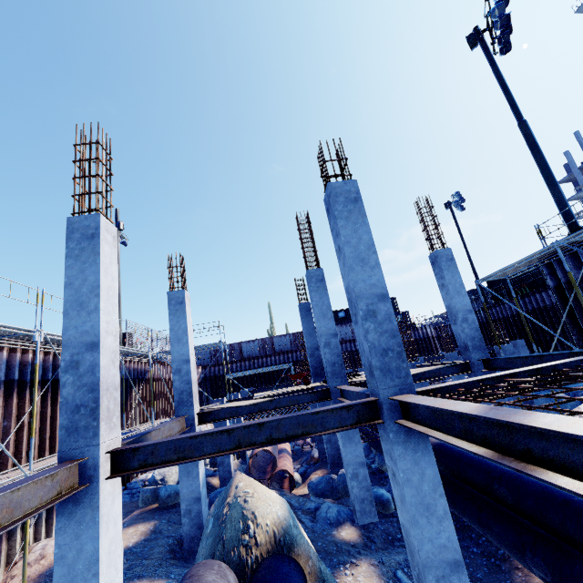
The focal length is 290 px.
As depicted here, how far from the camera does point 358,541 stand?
8.55 meters

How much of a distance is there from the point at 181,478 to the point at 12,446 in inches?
223

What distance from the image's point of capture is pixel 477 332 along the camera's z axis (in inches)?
402

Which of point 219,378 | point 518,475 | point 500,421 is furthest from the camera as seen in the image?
point 219,378

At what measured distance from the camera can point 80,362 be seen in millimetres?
4734

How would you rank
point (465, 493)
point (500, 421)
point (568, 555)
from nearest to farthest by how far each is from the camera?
point (500, 421) → point (568, 555) → point (465, 493)

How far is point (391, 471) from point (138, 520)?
10908 mm

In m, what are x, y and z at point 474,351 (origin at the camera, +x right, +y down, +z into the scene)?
(6.28, 2.05, 10.02)

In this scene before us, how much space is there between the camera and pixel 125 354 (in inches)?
637

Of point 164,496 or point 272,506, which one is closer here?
point 272,506

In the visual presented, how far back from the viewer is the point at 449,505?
7117 millimetres

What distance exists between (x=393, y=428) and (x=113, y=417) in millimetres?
4603

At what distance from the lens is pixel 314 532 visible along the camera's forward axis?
8.88 meters

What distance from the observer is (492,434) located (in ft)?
8.73

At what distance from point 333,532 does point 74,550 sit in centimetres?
749

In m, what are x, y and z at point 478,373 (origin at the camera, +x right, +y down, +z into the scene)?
(6.31, 2.75, 9.82)

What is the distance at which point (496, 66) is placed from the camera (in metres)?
13.2

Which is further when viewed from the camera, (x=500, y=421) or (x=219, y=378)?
(x=219, y=378)

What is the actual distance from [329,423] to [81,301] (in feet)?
15.4

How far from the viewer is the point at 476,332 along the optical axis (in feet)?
33.5

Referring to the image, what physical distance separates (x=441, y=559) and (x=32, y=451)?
10.2m

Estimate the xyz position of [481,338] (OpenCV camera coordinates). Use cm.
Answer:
(662, 163, 1016)

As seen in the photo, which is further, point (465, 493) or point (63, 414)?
point (465, 493)
